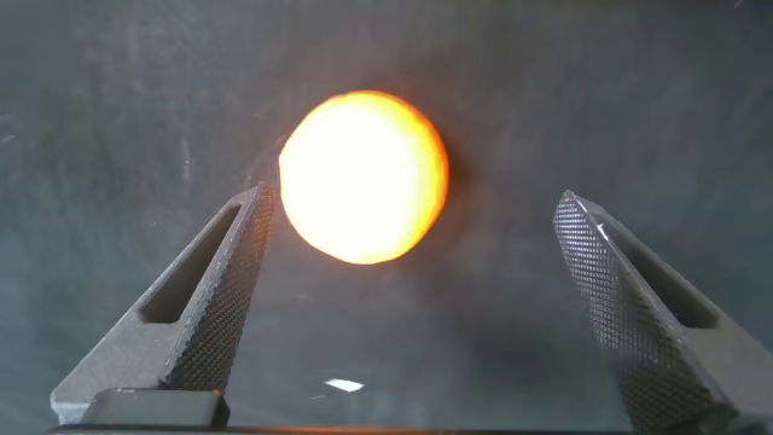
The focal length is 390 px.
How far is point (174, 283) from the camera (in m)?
0.088
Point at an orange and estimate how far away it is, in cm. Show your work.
Position in the image: (362, 175)
Edges: (312, 246), (415, 109)
Size in the image = √((415 - 312)² + (246 - 109)²) = 171 px
Real size ≈ 7.4 cm
Distance = focal length · real size / size in the image = 390 · 7.4 / 171 = 16.9 cm
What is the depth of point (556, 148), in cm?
17.8
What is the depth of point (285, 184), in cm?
16.9
